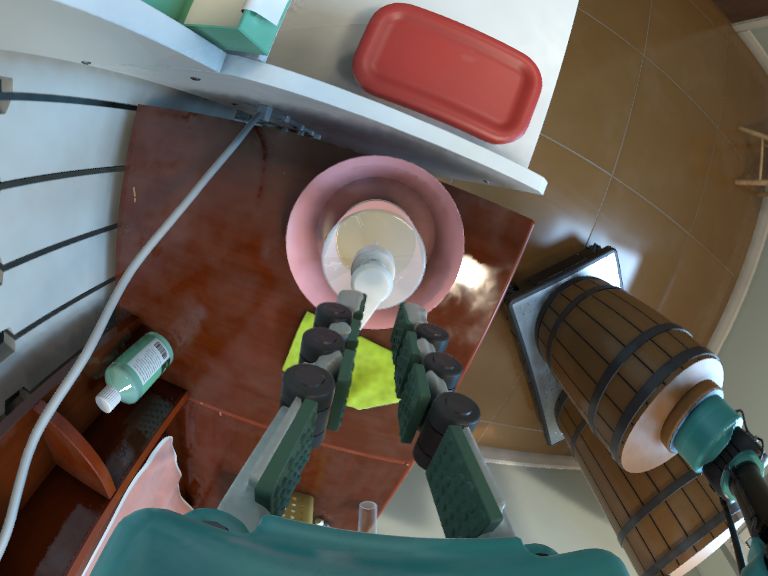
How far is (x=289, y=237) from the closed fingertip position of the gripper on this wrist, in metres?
0.184

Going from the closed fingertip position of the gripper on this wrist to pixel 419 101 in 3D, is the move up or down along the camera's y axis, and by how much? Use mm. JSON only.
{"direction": "up", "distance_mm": 181}

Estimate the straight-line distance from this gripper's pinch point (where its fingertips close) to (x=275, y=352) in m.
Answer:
0.292

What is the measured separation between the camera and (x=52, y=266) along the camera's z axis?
10.18 inches

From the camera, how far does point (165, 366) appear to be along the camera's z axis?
381 mm

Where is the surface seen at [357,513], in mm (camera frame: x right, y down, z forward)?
(-56, 475, 599)

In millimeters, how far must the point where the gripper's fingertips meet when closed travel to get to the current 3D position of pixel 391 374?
261

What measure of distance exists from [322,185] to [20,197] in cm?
32.4

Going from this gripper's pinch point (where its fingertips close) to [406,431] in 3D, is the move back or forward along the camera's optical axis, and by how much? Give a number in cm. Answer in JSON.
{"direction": "back", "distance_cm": 4.7}

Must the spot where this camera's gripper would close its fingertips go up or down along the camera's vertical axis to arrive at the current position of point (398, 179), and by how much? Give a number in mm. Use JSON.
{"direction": "up", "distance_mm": 128}

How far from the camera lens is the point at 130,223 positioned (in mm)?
340

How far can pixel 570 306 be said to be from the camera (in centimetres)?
91.2

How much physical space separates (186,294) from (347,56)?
1.111 feet

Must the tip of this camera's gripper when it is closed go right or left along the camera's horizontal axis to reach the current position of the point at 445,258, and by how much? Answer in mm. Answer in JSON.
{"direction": "right", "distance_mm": 63}

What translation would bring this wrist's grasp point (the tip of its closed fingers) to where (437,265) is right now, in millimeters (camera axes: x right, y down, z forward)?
(57, -44, 190)

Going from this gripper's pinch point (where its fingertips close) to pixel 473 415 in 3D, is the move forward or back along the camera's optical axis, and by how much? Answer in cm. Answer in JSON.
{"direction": "back", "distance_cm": 5.9}

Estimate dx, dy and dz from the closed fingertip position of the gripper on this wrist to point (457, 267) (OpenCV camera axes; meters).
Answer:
(0.071, -0.040, 0.160)

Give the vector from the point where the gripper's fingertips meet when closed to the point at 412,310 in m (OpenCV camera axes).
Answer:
(0.015, -0.011, 0.004)

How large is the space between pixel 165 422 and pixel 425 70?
0.506 metres

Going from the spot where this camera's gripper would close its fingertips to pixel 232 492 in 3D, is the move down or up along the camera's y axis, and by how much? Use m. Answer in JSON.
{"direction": "down", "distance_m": 0.021}
